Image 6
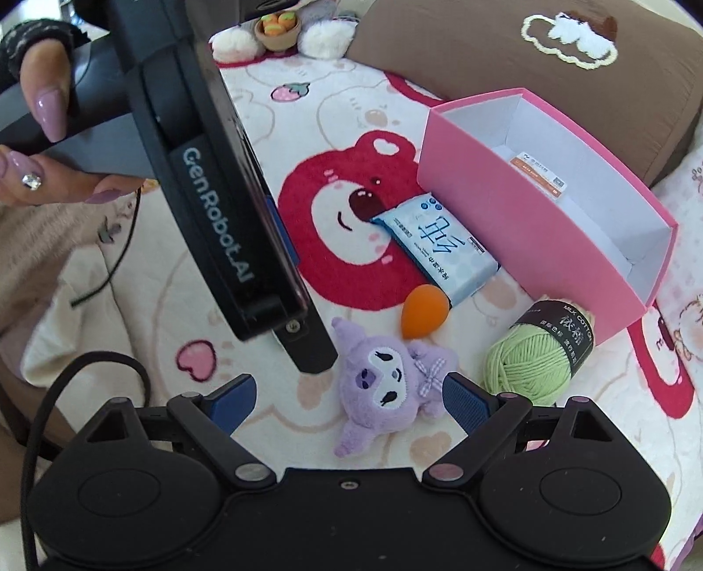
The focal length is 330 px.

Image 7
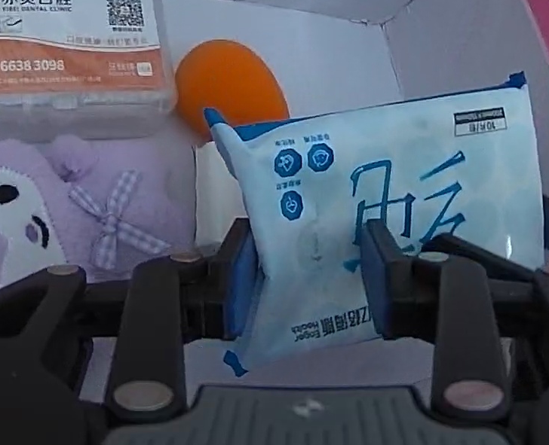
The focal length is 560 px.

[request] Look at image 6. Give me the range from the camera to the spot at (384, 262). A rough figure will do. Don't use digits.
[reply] Thirty-three centimetres.
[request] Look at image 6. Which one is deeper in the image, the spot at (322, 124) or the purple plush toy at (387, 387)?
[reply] The spot at (322, 124).
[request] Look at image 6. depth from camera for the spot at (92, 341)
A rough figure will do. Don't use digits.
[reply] Twenty-four centimetres.
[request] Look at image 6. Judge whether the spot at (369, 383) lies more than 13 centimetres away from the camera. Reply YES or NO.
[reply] YES.
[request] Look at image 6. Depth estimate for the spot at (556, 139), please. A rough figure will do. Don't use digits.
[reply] Thirty-five centimetres.
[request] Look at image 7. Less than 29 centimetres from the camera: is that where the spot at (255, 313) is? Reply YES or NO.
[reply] YES.
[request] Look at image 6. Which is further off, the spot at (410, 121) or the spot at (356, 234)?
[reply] The spot at (410, 121).
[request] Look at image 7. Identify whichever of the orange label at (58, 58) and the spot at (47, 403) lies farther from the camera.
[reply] The orange label at (58, 58).
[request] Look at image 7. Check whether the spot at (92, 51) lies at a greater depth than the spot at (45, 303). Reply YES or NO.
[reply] YES.
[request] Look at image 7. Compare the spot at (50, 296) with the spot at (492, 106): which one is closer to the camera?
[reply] The spot at (50, 296).
